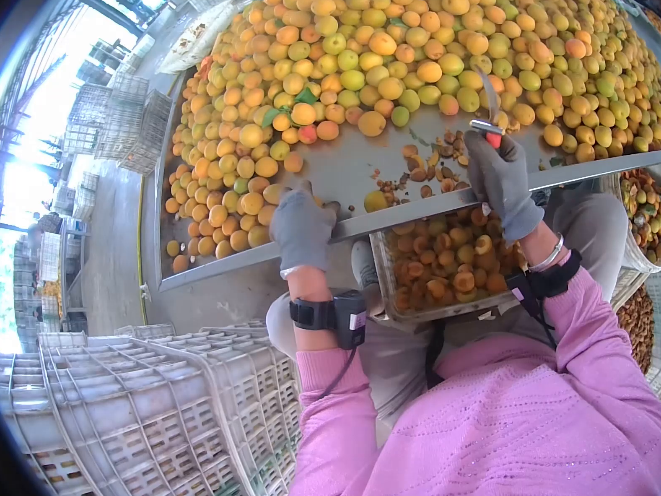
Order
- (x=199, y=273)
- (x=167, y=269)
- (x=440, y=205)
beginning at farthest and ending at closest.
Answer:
(x=167, y=269) > (x=199, y=273) > (x=440, y=205)

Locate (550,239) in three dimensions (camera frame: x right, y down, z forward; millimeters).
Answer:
(259, -12, 222)

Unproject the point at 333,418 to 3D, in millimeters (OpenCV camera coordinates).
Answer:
(-1, 194, 248)

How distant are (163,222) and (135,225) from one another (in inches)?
49.69

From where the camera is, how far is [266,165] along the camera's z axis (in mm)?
477

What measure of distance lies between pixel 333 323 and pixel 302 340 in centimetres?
5.2

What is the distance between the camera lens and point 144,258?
4.463ft

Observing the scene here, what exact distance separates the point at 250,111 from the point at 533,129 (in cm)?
55.9

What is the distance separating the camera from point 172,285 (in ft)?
1.71

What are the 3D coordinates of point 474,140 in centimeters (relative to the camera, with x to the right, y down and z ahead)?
(16.0, -12.4, 23.9)

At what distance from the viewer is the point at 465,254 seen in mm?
488

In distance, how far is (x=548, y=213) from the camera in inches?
16.92

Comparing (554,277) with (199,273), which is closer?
(554,277)

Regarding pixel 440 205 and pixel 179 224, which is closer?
pixel 440 205

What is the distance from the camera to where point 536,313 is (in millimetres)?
265

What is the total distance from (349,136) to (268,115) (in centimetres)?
16.5

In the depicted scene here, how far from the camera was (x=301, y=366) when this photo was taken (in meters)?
0.32

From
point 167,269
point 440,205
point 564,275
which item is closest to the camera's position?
point 564,275

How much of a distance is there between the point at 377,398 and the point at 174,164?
760 millimetres

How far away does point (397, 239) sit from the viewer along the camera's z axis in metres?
0.59

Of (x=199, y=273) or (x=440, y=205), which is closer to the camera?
(x=440, y=205)

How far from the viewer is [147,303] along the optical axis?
4.218 ft

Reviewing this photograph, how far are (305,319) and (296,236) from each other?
4.07 inches
